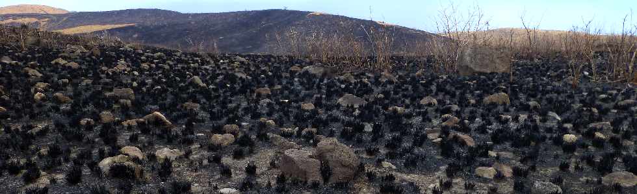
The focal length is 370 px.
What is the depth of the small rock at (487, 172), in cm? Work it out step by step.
Endpoints: (475, 171), (496, 173)
True size ≈ 39.5 cm
Size in the image = √((496 - 475)² + (173 - 171)²) = 21 px
Distance = focal length × true size / size in the image = 370 × 39.5 / 21 = 696.0 cm
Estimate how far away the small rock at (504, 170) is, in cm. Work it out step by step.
Endpoints: (493, 166), (512, 170)
True size ≈ 36.4 cm
Size in the image = √((512 - 493)² + (170 - 166)²) = 19 px
Distance = focal length × true size / size in the image = 370 × 36.4 / 19 = 708.8 cm
